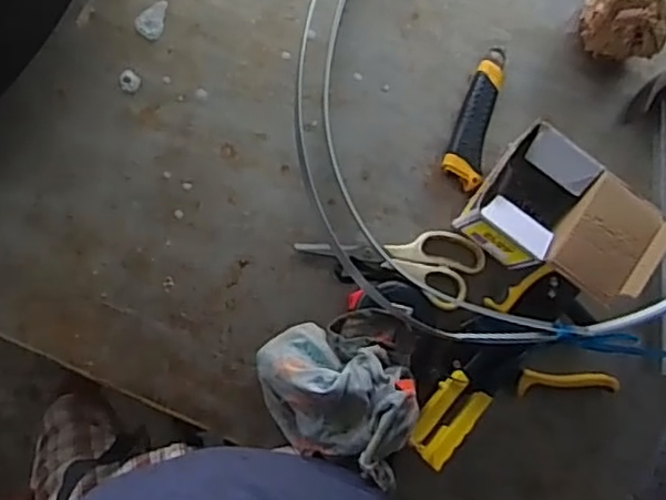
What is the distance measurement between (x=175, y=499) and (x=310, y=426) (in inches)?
8.53

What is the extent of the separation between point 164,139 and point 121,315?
0.18 m

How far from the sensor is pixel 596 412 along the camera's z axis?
0.72 m

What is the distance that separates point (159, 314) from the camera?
26.70 inches

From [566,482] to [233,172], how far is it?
467 millimetres

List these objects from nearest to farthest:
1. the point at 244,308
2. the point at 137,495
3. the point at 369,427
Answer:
the point at 137,495 → the point at 369,427 → the point at 244,308

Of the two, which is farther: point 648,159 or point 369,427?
point 648,159

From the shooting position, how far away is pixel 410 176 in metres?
0.73

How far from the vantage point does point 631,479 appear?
0.73 metres

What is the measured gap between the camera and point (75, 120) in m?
0.68

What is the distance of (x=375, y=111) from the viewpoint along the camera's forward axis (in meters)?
0.73

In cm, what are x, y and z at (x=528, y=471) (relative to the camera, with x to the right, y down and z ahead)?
(20.1, 22.9, 72.2)

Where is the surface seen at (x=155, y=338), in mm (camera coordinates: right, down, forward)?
(-175, 87, 677)

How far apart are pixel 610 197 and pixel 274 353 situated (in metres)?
0.35

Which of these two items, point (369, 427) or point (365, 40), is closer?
point (369, 427)

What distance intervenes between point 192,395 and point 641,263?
44.7cm

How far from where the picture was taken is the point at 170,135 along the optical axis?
27.41 inches

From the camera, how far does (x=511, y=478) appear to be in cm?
72.2

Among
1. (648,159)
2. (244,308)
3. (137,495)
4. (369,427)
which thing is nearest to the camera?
(137,495)

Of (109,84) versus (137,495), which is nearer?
(137,495)

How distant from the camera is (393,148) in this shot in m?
0.73

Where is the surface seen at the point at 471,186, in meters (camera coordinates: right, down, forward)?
(0.142, -0.065, 0.722)

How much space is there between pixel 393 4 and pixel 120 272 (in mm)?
401
